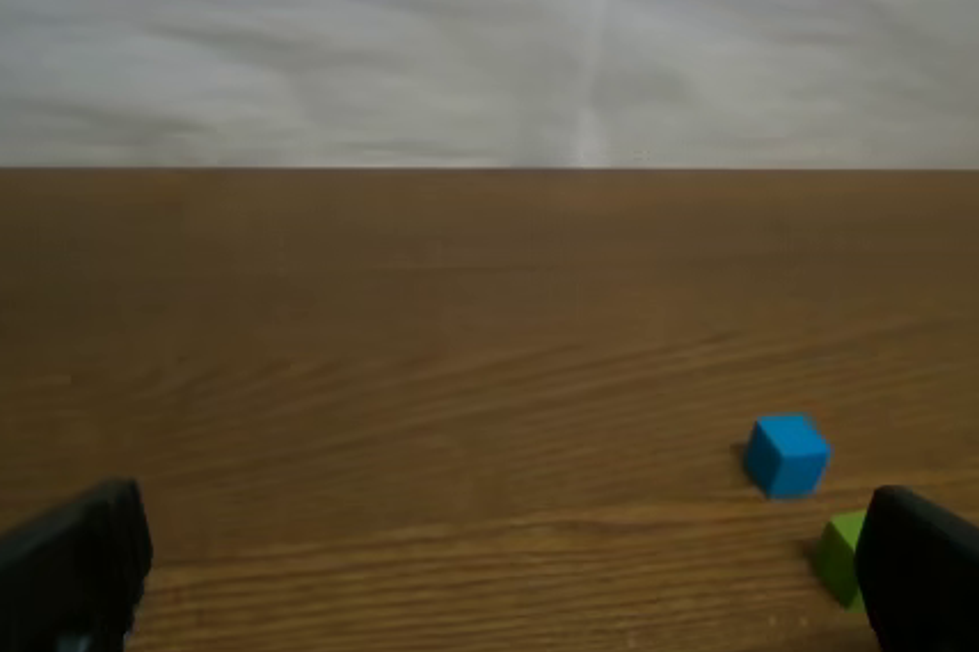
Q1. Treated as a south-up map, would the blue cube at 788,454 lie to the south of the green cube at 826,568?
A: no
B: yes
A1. B

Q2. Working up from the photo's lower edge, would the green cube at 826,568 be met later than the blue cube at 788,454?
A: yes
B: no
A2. B

